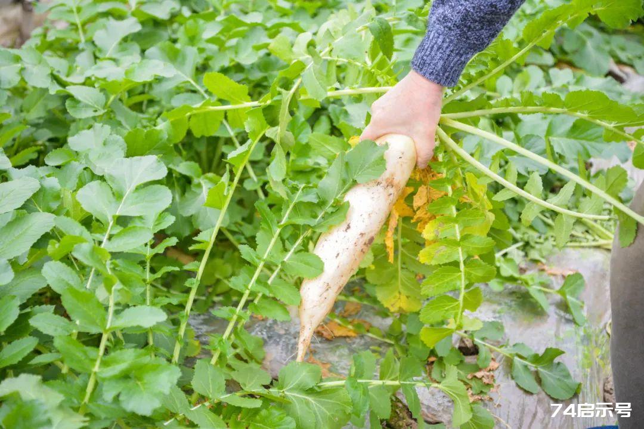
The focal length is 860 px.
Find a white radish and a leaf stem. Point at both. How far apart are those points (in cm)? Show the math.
White radish: pixel (353, 236), depth ≈ 99.4 cm
Leaf stem: pixel (207, 254), depth ≈ 97.1 cm
Offset across the image ≈ 16.8 cm
Depth offset = 99.4 - 97.1 = 2.3 cm
Total distance = √(offset across the image² + depth offset²) = √(16.8² + 2.3²) = 17.0 cm
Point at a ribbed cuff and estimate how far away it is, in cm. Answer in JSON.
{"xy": [440, 57], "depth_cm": 90.6}
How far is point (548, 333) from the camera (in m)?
1.248
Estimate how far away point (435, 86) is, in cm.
93.1
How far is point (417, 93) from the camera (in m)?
0.938
